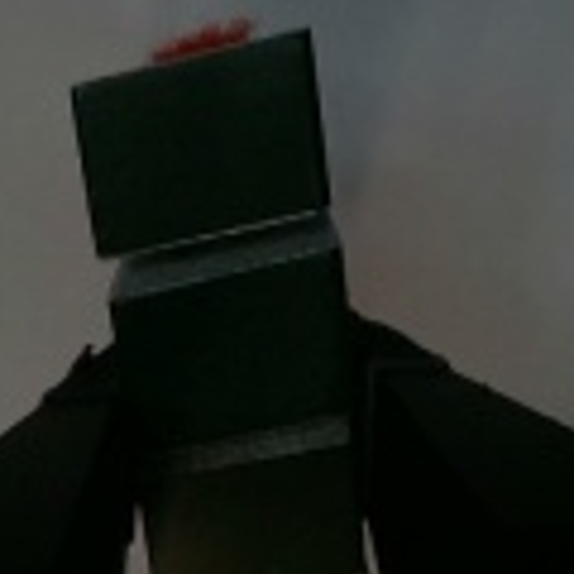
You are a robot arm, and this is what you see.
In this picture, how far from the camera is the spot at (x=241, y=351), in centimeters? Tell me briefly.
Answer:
Roughly 11.6 centimetres from the viewpoint.
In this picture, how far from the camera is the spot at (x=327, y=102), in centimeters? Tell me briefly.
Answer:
Roughly 22.0 centimetres from the viewpoint.
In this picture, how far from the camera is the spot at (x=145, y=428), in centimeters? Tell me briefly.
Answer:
Roughly 11.8 centimetres from the viewpoint.
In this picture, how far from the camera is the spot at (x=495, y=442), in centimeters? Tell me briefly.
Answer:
Roughly 9.6 centimetres from the viewpoint.
